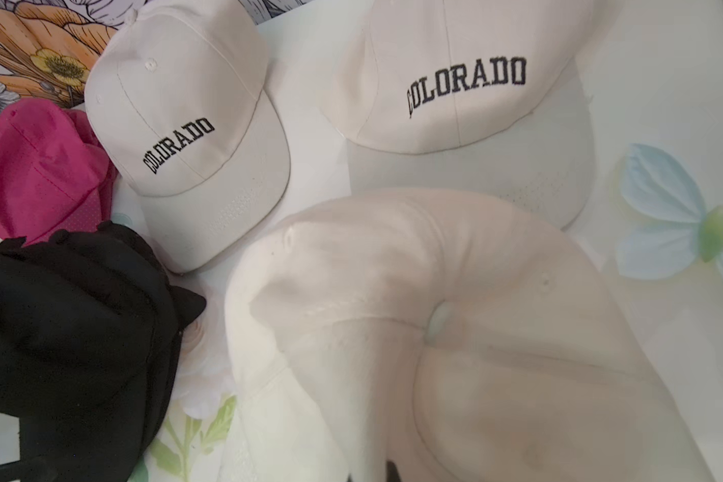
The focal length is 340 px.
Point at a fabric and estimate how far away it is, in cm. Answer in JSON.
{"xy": [182, 113], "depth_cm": 29.6}
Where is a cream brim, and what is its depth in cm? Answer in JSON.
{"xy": [199, 219], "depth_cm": 34.1}
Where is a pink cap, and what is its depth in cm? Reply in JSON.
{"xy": [43, 166], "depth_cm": 37.0}
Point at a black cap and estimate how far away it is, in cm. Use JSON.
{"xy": [50, 325], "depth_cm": 24.1}
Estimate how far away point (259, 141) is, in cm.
34.1
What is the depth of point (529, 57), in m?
0.212
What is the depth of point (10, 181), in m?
0.377
